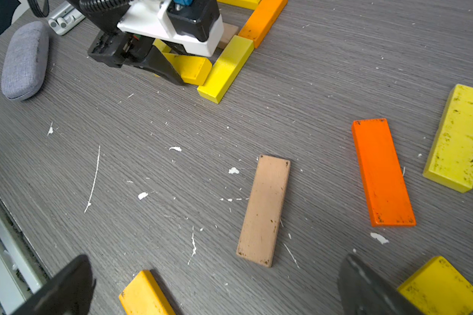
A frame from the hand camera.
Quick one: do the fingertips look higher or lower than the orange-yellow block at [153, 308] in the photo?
higher
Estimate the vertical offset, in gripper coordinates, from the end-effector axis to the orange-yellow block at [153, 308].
down by 14.7 centimetres
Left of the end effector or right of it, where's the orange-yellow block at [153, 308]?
left
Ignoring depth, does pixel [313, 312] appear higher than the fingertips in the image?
no
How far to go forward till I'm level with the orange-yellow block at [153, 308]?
about 6.6 centimetres
